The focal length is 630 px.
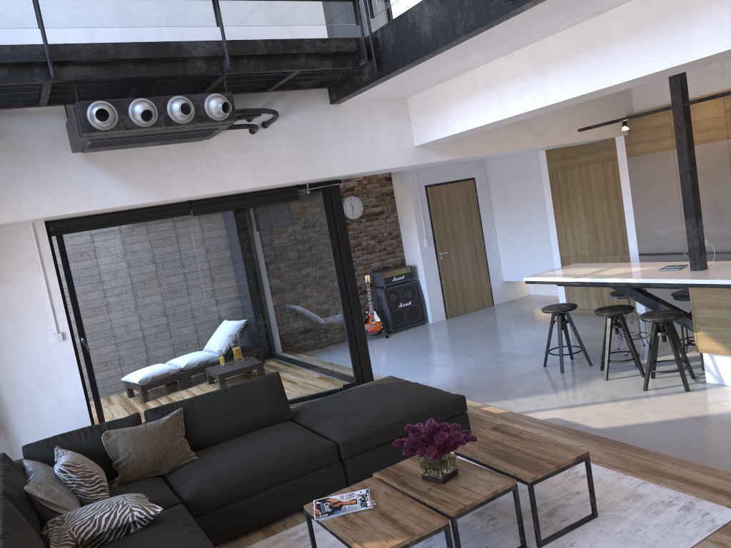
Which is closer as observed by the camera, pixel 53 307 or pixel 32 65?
pixel 32 65

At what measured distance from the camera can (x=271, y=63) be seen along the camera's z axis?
4.48 meters

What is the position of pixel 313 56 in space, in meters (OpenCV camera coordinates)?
(-0.38, -1.67, 4.64)

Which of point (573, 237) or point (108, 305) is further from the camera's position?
point (573, 237)

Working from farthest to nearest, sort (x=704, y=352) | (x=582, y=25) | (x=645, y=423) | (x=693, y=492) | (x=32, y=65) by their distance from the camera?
(x=704, y=352)
(x=645, y=423)
(x=582, y=25)
(x=32, y=65)
(x=693, y=492)

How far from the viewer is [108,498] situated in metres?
3.23

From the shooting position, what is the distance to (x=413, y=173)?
31.7 ft

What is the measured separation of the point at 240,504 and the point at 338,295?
287cm

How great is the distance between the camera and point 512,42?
432 cm

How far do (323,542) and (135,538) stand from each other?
973 mm

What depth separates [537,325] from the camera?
28.0ft

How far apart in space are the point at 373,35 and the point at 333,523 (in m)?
3.46

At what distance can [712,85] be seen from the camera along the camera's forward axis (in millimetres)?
6593

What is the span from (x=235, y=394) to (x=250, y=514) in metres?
0.94

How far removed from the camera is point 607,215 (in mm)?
7861

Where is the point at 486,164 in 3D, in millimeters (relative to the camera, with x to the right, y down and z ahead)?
(1979, -1951, 10352)

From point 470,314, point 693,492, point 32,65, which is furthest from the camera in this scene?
point 470,314

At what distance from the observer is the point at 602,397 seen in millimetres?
5411

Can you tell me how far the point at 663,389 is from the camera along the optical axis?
5346mm

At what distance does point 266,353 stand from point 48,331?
197 cm

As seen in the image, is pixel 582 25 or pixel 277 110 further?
pixel 277 110

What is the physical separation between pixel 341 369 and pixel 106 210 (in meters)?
2.68

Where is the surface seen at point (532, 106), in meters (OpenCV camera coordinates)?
(1.21, -1.28, 4.59)
